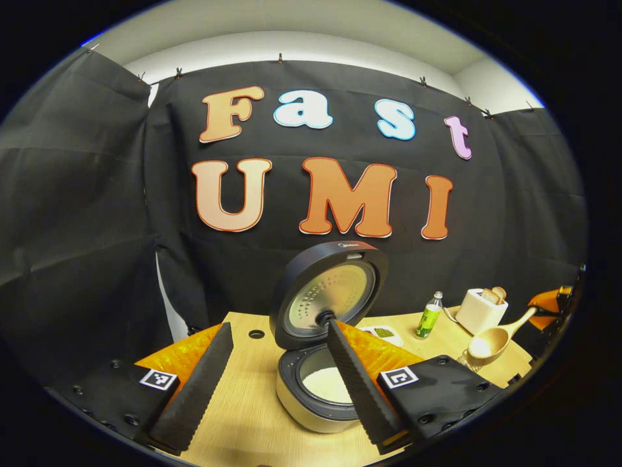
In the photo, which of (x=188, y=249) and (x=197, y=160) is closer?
(x=197, y=160)

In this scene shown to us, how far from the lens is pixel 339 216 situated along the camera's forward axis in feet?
2.505

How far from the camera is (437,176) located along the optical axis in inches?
30.35

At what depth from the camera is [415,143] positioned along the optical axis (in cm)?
74.7

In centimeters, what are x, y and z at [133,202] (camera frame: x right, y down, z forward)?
(-74.2, -15.7, 63.3)

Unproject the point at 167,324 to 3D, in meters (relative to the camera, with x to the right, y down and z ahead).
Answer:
(-0.727, 0.552, 0.792)

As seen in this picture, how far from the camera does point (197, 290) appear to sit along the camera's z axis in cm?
92.4

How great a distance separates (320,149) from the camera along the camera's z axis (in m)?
0.731

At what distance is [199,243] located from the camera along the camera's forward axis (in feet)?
2.681

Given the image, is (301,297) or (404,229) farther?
(404,229)

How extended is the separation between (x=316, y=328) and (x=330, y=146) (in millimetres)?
694

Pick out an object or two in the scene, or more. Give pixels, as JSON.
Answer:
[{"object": "wire chopstick holder", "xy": [465, 358]}, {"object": "rice cooker", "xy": [317, 395]}, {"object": "wooden spoon", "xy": [490, 342]}]

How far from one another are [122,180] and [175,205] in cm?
29.9

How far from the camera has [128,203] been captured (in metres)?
0.600

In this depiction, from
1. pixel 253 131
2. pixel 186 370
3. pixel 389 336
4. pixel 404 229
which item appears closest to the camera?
pixel 186 370

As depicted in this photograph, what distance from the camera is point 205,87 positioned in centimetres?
66.6

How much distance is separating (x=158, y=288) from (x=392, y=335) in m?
1.049

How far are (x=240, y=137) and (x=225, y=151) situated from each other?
3.55 inches
